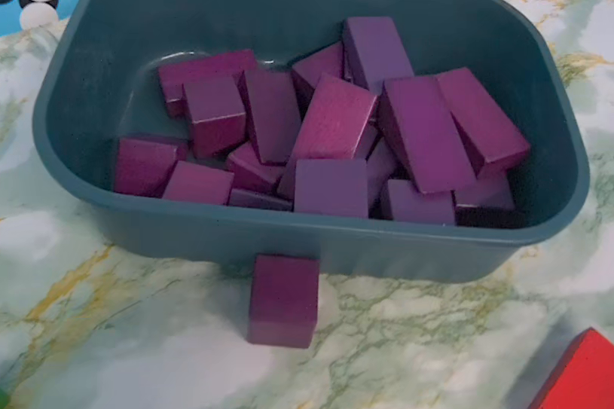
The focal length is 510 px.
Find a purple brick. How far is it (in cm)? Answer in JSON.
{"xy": [287, 279], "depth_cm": 22.3}
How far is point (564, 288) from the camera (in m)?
0.268
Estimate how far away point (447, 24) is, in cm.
30.7
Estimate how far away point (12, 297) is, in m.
0.235
